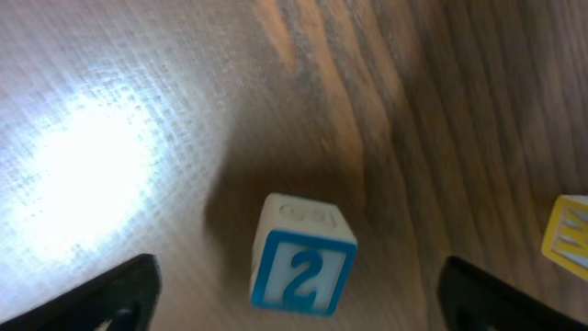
The yellow block @ <569, 233> — depth? Use cm. Answer in JSON.
Answer: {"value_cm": 13.0}
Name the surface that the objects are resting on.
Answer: A dark brown wooden surface
Depth estimate for the spot at <198, 249>, please. Use cm. Answer in JSON.
Answer: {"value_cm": 12.3}
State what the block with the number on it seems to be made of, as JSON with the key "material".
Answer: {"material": "wood"}
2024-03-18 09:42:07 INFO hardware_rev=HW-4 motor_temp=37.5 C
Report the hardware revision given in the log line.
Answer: The hardware revision is HW-4.
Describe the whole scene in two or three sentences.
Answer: A small block with a blue face showing the number 2 sits on a brown wood-grain surface, between two dark, blurry gripper fingers at the bottom of the view. Part of another block with a yellow border is visible at the right edge. A bright glare reflects off the surface on the left.
